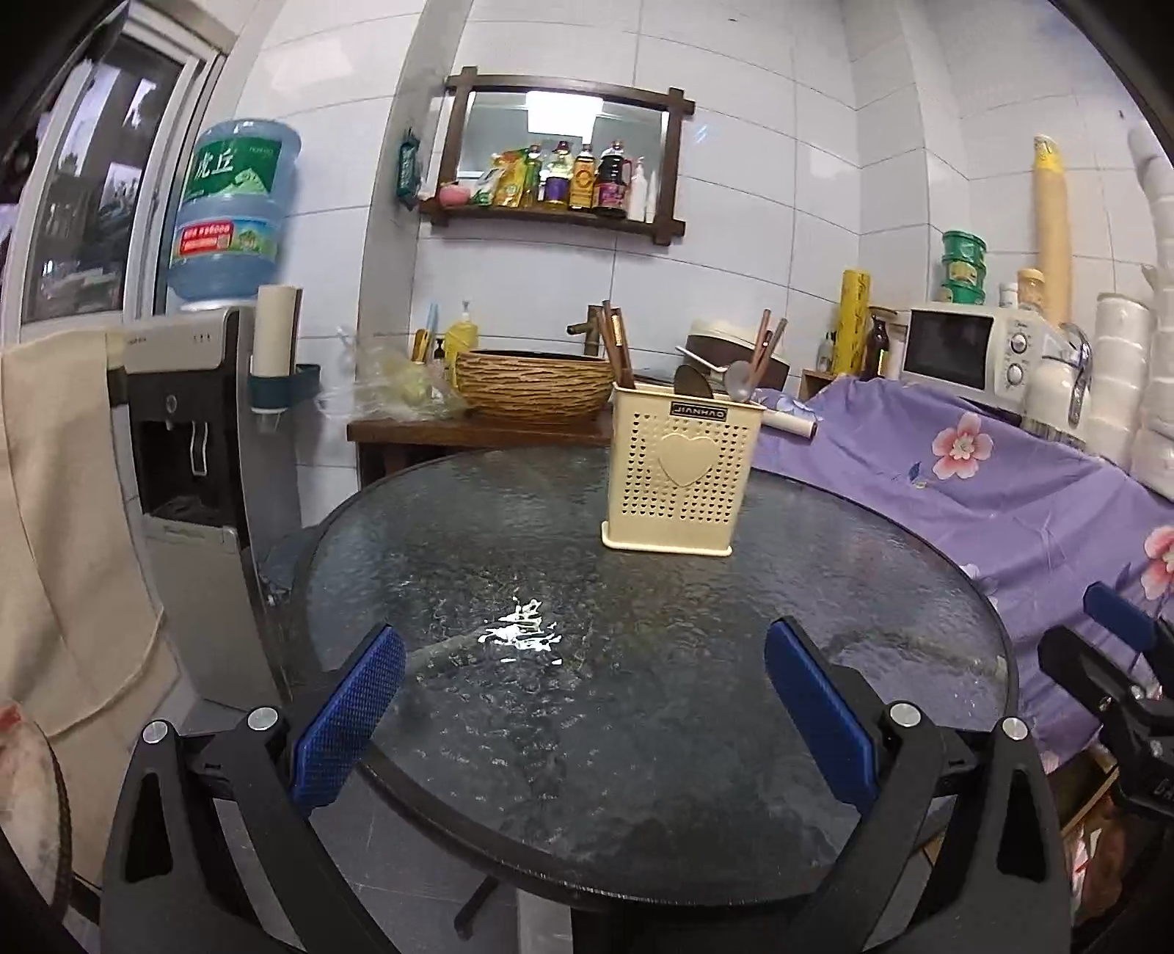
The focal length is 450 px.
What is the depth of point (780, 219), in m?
1.203
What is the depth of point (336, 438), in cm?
91.3
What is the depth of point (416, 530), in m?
0.438
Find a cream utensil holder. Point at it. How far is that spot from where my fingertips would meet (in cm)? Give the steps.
Where the fingertips would meet: at (585, 611), depth: about 13.1 cm
Cream utensil holder: at (682, 452), depth: about 40.7 cm
Ahead = object depth - fingertip depth = 40.7 - 13.1 = 27.6 cm
Right of the fingertips: about 8.9 cm
Down from the fingertips: about -7.3 cm
Distance = sqrt(ahead^2 + right^2 + down^2) = sqrt(27.6^2 + 8.9^2 + (-7.3)^2) = 29.9 cm
